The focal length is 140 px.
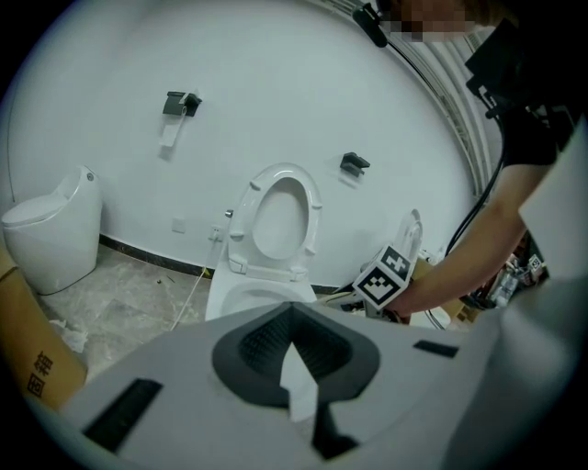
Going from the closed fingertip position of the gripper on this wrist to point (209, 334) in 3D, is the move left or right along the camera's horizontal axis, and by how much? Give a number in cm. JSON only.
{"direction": "left", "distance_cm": 5.1}

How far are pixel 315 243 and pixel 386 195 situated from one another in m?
0.93

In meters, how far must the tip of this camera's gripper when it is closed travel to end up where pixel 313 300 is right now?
0.42

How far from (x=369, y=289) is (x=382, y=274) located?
1.34 inches

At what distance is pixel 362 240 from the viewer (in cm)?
112.2

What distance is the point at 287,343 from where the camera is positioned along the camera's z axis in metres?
0.10

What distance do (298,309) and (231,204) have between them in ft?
2.67

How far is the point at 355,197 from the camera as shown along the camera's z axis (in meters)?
0.97

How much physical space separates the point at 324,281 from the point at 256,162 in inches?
41.21

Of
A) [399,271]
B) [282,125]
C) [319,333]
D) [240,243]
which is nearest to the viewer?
[319,333]

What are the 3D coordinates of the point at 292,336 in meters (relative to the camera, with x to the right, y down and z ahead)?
(0.000, 0.083, 0.098)

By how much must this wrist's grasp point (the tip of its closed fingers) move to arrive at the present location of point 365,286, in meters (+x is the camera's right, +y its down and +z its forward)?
(0.110, 0.032, 0.094)

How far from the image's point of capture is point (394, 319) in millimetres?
206

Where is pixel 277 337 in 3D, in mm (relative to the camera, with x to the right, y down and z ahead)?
(-11, 71, 84)

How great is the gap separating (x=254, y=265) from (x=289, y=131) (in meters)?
0.78

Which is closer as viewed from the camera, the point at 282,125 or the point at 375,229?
the point at 282,125

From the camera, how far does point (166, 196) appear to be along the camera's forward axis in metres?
0.66

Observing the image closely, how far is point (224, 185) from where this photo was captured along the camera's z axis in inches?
28.97

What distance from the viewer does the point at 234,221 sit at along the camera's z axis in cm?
45.6

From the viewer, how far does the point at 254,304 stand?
0.53 meters

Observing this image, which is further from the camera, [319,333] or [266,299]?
[266,299]

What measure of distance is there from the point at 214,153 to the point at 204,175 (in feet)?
0.46

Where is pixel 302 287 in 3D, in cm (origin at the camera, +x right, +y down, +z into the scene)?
(3.9, 21.3, 53.8)

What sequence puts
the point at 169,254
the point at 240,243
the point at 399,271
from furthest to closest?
the point at 169,254
the point at 240,243
the point at 399,271

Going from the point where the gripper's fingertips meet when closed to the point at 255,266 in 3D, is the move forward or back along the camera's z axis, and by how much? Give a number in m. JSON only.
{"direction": "forward", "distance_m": 0.387}

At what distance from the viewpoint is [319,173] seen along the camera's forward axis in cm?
85.0

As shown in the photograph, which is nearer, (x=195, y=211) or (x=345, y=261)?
(x=195, y=211)
